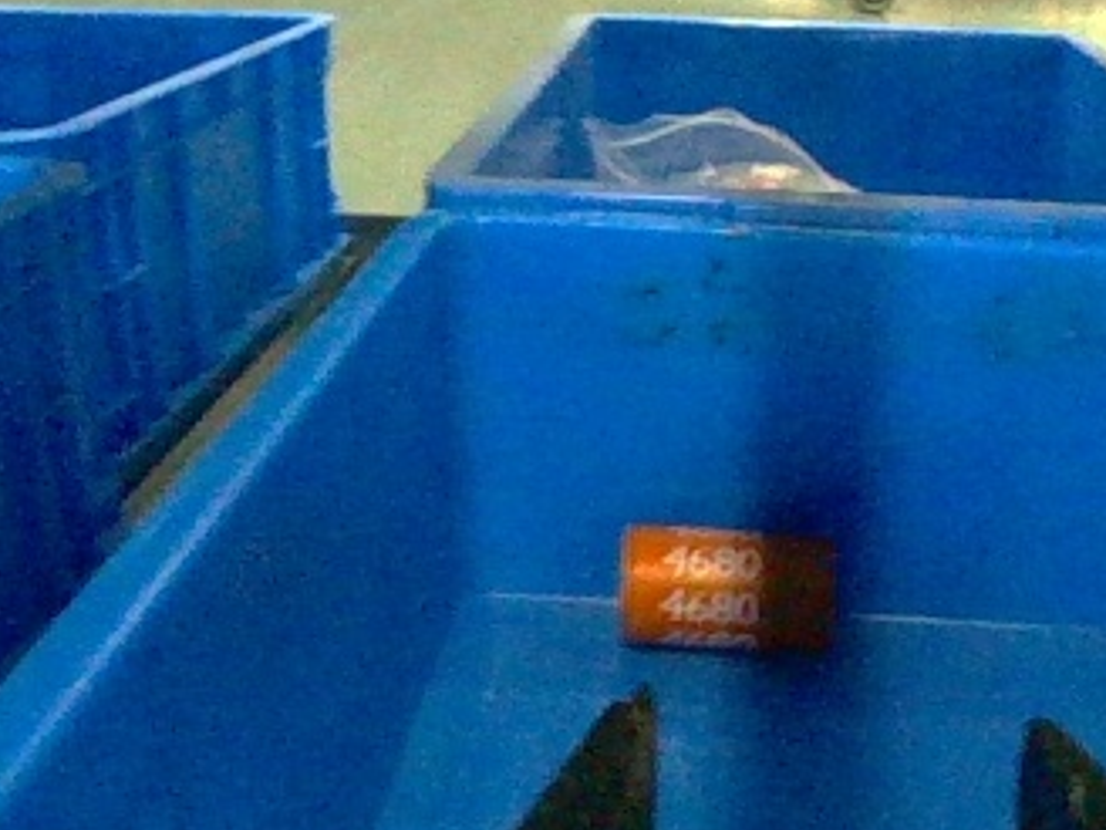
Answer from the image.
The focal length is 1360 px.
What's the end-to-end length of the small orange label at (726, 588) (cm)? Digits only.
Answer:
7.8
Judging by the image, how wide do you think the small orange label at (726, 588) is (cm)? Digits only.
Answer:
4.4
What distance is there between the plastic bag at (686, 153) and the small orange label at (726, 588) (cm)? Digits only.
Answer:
32.3
